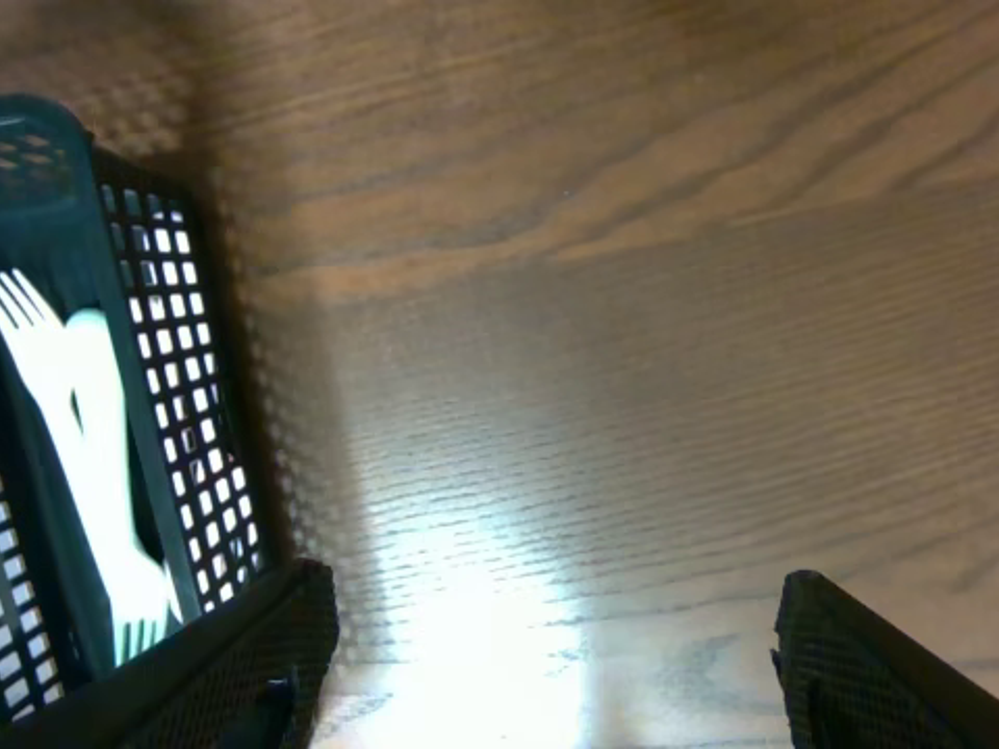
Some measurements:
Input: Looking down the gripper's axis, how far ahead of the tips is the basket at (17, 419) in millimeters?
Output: 185 mm
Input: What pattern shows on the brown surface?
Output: Wood grain
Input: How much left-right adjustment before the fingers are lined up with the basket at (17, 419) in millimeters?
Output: Left: 236 mm
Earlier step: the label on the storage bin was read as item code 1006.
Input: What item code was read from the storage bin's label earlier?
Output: Item code 1006
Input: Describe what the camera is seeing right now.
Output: A dark plastic basket with gridded sides sits at the left on a brown wooden surface, with white forks lying inside it. Two black gripper fingers reach in from the bottom corners. The rest of the surface is empty, with a bright patch of reflected light near the bottom.
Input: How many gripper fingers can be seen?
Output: Two gripper fingers can be seen.
